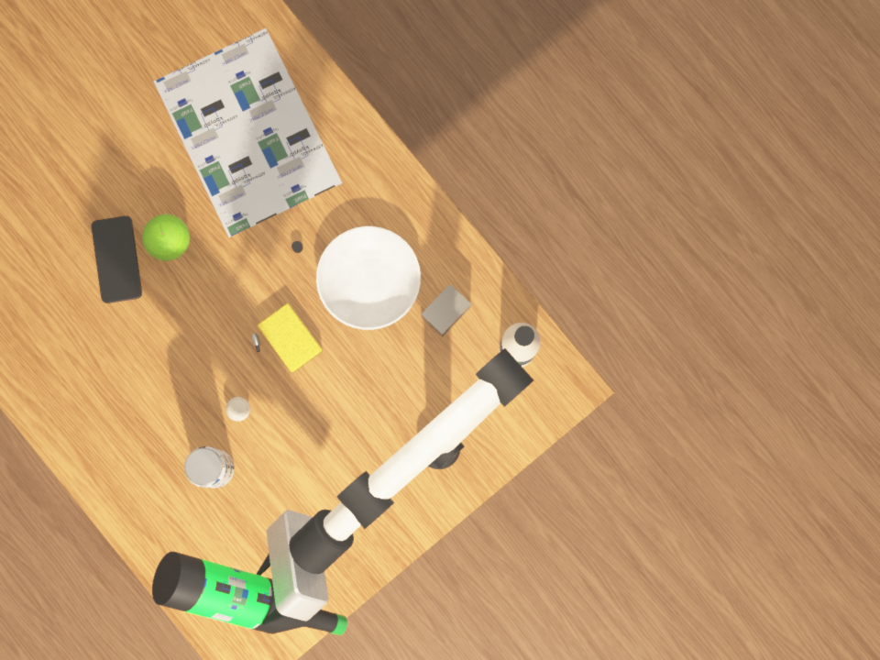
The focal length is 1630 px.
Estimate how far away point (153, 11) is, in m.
2.76
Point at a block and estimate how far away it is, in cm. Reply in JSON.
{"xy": [445, 310], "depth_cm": 265.2}
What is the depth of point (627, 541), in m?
3.48
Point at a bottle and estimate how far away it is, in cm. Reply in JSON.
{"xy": [521, 342], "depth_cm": 246.8}
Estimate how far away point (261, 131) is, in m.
2.74
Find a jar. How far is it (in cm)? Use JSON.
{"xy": [209, 467], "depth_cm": 253.2}
